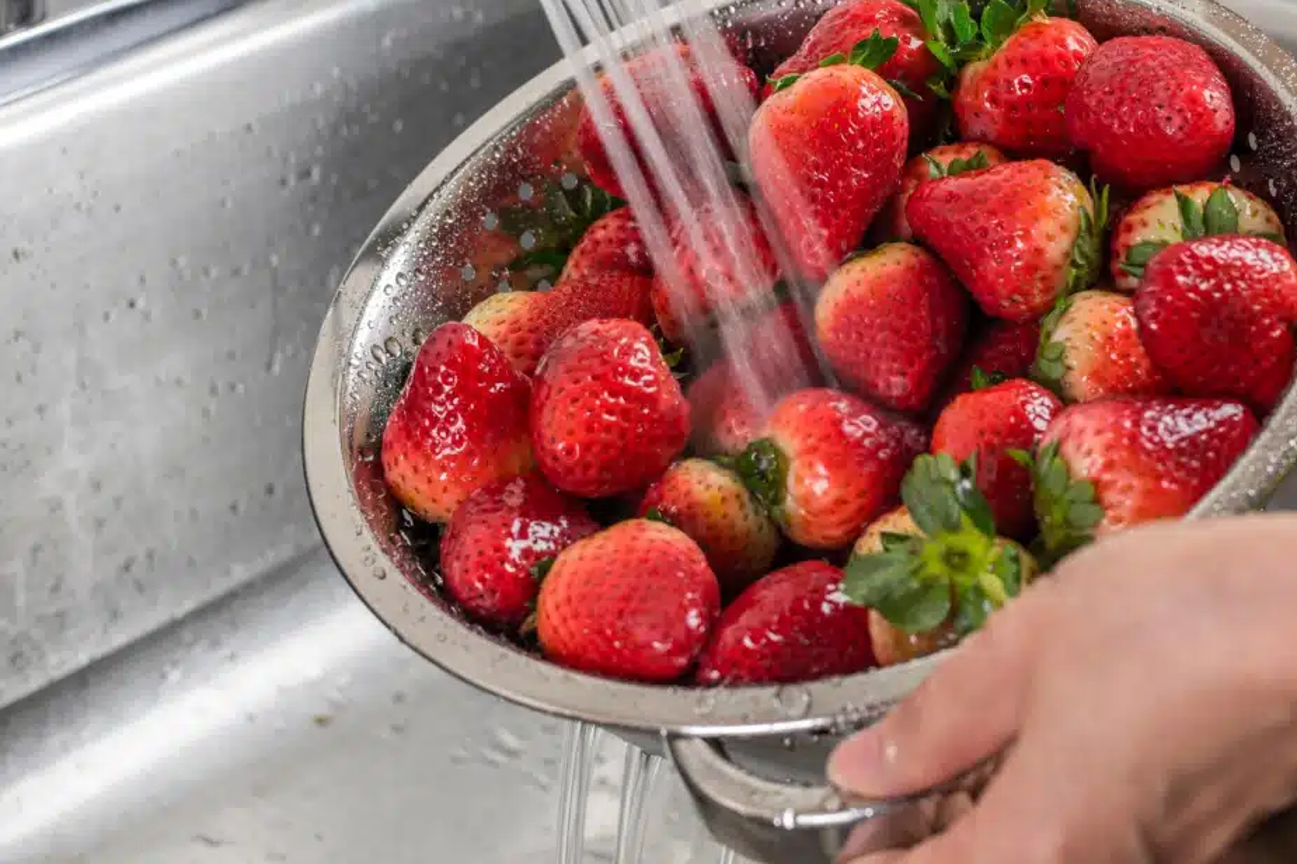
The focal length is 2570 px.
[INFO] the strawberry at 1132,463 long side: 2.0 inches
